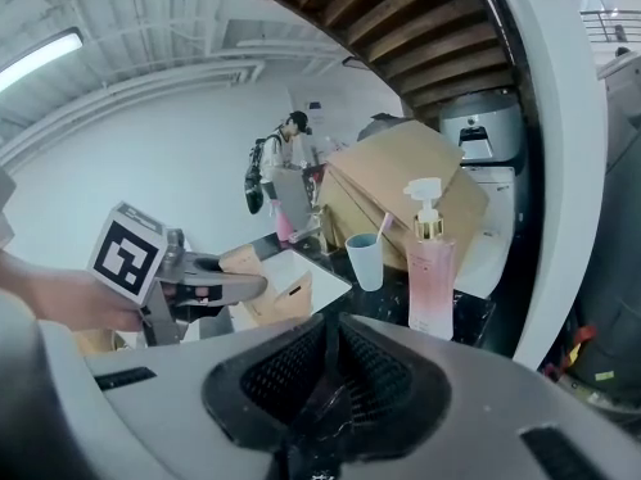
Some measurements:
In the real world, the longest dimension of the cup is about 13 centimetres.
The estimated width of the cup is 7 centimetres.
